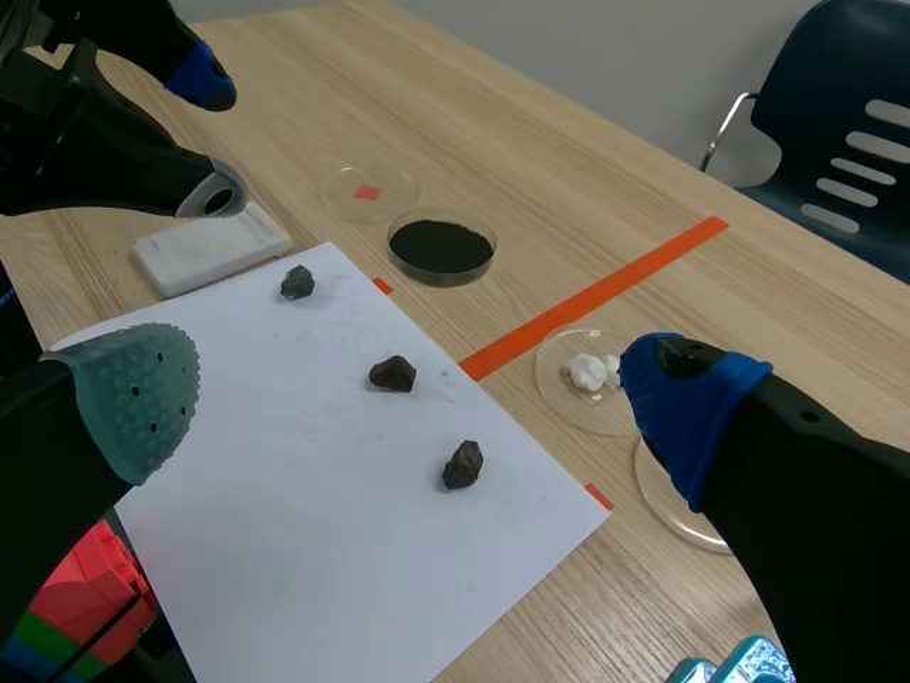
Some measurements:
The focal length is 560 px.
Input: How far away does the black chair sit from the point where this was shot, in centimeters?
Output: Around 97.1 centimeters
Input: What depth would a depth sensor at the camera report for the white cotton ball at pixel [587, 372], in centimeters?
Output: Around 36.9 centimeters
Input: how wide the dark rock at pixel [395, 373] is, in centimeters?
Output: Around 2.8 centimeters
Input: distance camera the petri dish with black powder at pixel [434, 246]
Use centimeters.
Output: Around 45.5 centimeters
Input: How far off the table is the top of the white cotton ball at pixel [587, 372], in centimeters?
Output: Around 1.6 centimeters
